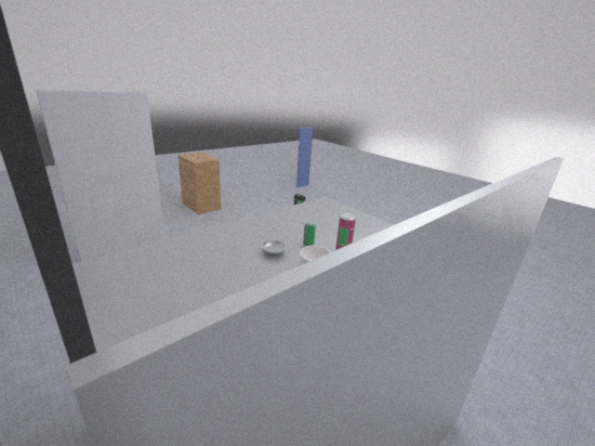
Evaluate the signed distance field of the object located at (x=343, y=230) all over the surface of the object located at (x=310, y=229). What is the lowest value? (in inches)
3.1
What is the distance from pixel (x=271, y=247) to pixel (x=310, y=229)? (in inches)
5.7
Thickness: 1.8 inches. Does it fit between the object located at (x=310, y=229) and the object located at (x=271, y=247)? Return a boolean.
true
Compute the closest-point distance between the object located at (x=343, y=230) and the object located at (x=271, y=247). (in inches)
6.5
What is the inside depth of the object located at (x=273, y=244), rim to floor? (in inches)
0.6
